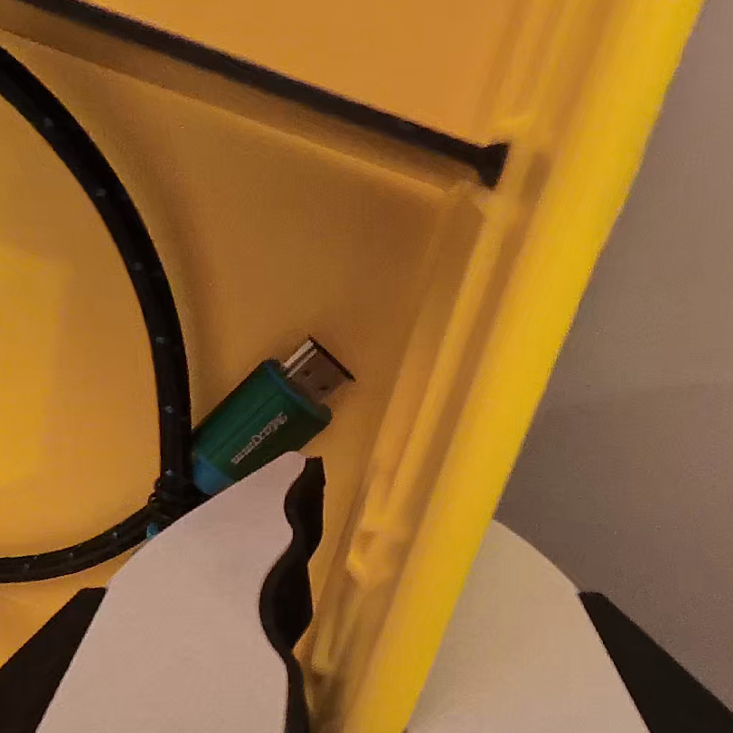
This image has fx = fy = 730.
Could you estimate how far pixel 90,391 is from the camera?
Somewhere near 0.172 meters.
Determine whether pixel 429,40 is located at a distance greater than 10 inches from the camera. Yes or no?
no
